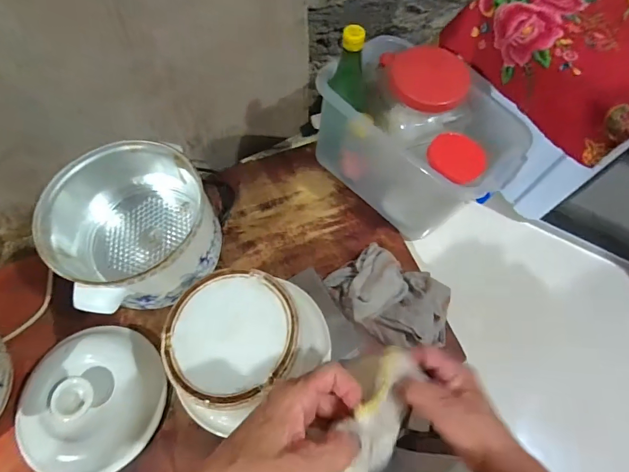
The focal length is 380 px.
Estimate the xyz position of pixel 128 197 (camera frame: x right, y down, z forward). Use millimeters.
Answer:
(-322, -67, 659)

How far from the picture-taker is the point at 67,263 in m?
0.57

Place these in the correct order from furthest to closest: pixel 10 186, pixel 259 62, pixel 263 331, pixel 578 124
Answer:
pixel 10 186, pixel 259 62, pixel 578 124, pixel 263 331

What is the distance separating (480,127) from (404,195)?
17.3cm

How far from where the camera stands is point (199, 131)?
78.0cm

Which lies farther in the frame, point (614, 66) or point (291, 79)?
point (291, 79)

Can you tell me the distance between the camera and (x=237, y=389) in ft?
1.48

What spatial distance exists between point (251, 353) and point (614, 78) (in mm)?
640

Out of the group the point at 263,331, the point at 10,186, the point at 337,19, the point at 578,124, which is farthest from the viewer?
the point at 337,19

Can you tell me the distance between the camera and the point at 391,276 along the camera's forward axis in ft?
1.95

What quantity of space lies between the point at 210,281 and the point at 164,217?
20.7cm

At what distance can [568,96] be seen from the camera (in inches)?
22.16

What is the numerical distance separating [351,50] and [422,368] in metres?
0.42

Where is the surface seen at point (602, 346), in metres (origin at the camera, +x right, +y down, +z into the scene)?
(0.505, 0.193, 0.667)

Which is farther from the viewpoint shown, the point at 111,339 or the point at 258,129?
the point at 258,129

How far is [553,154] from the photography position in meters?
0.61

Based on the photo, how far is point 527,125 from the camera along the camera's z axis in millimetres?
645

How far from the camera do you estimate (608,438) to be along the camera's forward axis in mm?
623

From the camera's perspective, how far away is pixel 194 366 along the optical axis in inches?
18.07

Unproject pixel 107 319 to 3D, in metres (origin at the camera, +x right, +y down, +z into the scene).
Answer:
(-0.346, 0.139, 0.636)

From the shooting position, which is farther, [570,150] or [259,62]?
[259,62]

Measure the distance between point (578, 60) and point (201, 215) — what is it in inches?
23.38

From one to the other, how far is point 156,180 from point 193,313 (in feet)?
0.85
